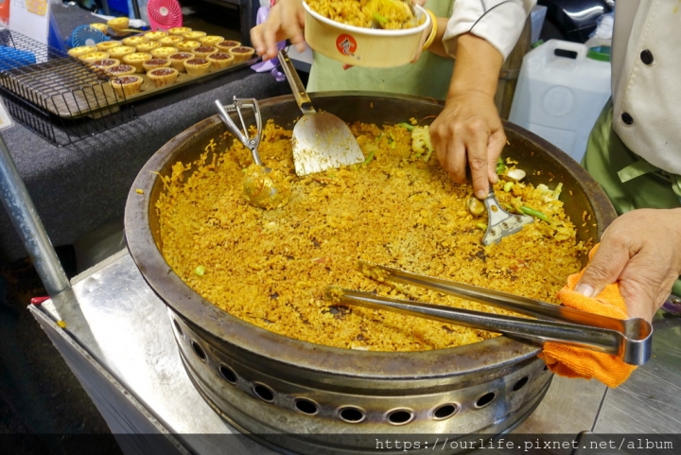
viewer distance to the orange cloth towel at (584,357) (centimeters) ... 57.2
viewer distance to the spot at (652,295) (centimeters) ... 65.3
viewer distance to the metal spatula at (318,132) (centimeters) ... 104.4
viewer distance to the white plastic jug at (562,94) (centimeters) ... 137.1
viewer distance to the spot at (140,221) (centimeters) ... 73.6
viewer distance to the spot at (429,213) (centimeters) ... 97.0
